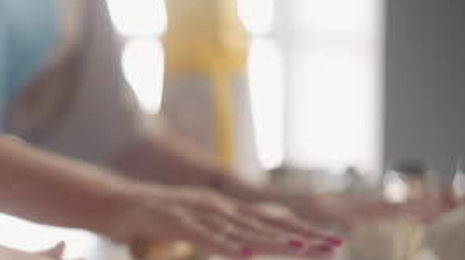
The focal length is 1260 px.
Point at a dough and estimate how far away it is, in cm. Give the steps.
Pixel: (386, 241)
Endpoints: (347, 248), (423, 234)
Apparent size = √((423 − 347)² + (248 − 234)²) = 77 px
Real size ≈ 6.5 cm
Distance from the camera = focal length × real size ÷ apparent size = 1260 × 6.5 ÷ 77 = 106.4 cm
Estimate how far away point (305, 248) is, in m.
0.924
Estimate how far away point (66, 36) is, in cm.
140.4
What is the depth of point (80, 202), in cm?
103.1
